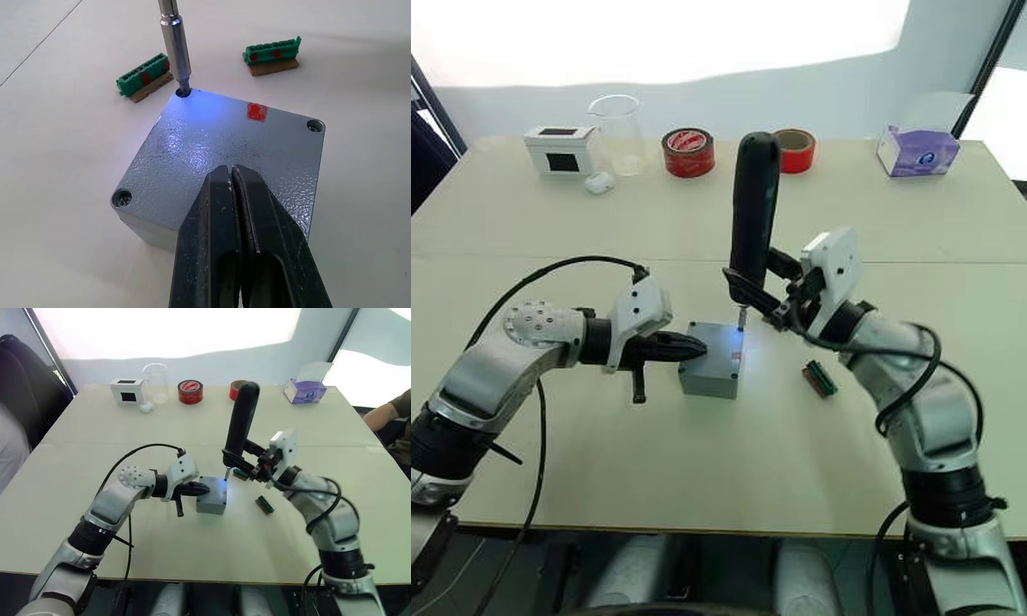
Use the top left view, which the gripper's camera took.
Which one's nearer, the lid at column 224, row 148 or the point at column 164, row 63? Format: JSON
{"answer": "lid at column 224, row 148"}

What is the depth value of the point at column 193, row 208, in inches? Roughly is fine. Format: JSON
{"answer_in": 3}

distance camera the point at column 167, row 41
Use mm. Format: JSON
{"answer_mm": 91}

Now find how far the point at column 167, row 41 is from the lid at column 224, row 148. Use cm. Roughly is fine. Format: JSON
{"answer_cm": 4}

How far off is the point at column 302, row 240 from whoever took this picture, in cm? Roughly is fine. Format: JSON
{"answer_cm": 7}

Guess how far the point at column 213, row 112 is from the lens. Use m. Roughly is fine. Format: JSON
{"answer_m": 0.11}

